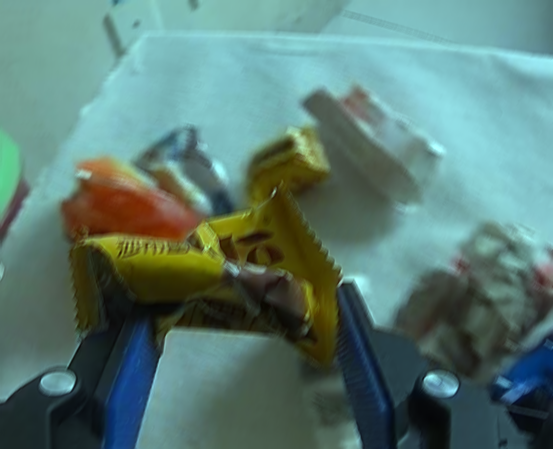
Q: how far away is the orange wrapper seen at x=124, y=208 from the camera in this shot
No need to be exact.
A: 26 centimetres
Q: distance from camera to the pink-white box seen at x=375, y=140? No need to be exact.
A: 29 centimetres
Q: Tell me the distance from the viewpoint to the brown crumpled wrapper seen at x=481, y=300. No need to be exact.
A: 21 centimetres
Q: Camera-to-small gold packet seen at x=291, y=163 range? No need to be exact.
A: 29 centimetres
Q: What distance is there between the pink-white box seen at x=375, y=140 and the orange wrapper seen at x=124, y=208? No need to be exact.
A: 16 centimetres
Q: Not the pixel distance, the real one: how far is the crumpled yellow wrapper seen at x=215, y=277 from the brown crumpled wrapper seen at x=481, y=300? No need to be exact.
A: 16 centimetres
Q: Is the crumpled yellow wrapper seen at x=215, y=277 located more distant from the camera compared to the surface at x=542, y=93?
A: No
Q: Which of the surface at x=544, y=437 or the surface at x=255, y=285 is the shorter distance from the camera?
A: The surface at x=544, y=437
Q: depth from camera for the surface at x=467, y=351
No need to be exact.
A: 22 centimetres
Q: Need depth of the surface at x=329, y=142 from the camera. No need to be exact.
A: 34 centimetres
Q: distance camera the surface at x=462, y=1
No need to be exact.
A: 118 centimetres
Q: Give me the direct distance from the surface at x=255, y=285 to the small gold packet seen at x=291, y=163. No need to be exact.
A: 19 centimetres
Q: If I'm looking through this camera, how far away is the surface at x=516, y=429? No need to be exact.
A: 7 centimetres
